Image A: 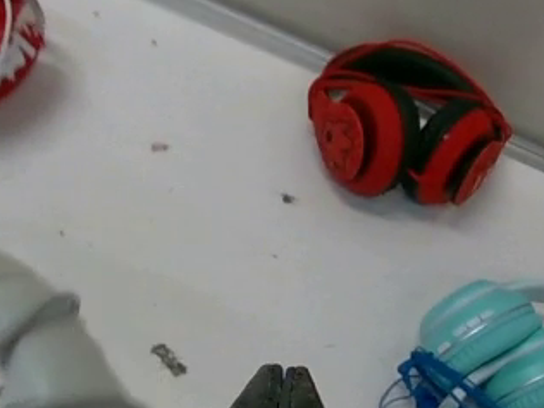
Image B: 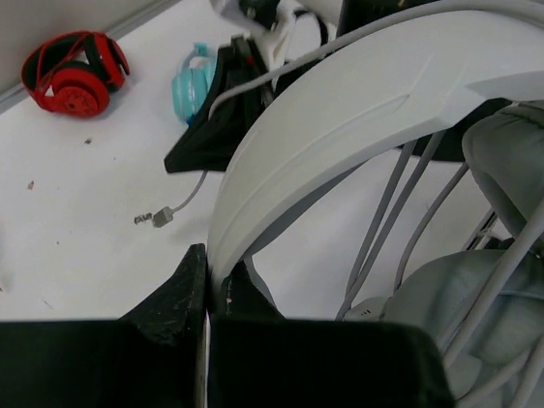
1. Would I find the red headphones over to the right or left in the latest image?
Left.
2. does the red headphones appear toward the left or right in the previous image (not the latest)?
Right.
